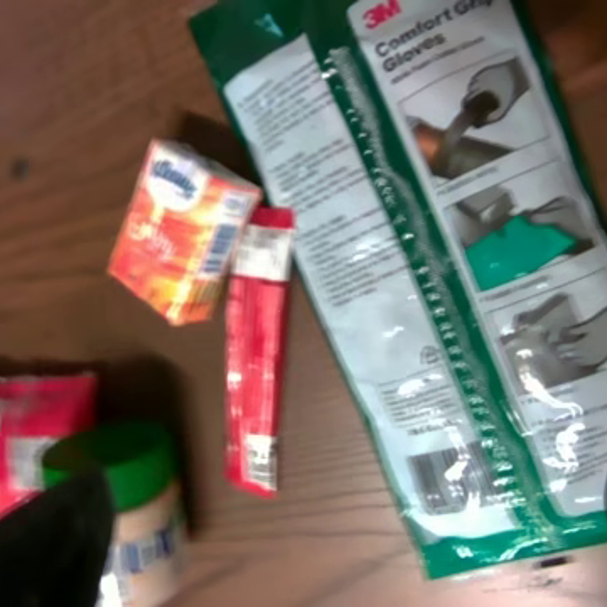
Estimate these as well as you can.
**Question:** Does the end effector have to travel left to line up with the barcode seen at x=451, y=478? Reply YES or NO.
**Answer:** NO.

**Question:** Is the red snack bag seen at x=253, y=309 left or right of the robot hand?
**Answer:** Left.

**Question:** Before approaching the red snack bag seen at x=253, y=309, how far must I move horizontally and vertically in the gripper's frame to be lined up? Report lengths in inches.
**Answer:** Left 1.8 inches; down 1.7 inches.

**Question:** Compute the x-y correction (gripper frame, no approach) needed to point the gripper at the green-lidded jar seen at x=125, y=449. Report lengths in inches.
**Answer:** Left 4.5 inches; down 4.5 inches.

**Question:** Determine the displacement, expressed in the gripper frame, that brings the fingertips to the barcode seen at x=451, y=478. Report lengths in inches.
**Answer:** Right 1.9 inches; down 4.3 inches; forward 4.9 inches.

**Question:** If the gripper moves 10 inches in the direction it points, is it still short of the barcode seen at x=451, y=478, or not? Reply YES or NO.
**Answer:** NO.

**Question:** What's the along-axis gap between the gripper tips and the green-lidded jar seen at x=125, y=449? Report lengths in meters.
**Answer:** About 0.150 meters.

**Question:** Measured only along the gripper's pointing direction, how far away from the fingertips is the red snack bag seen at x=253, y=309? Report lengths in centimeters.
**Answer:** About 16.9 centimeters.

